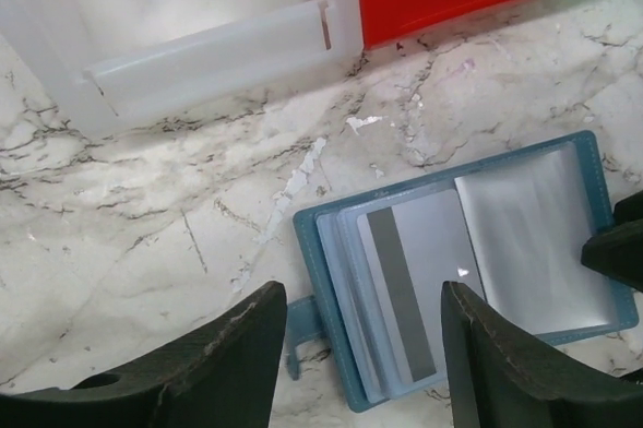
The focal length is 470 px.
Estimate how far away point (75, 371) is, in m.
0.213
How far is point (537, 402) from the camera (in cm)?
6.1
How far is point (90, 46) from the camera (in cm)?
21.0
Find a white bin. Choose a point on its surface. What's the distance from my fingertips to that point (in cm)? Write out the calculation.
Where the fingertips would meet: pixel (365, 292), depth ≈ 14.9 cm
White bin: pixel (112, 13), depth ≈ 21.1 cm
Forward = object depth - fingertip depth = 21.1 - 14.9 = 6.2 cm
Right of the fingertips ≈ -11.7 cm
Down from the fingertips ≈ -11.8 cm
Straight-line distance = √(forward² + right² + down²) = √(6.2² + (-11.7)² + (-11.8)²) = 17.7 cm
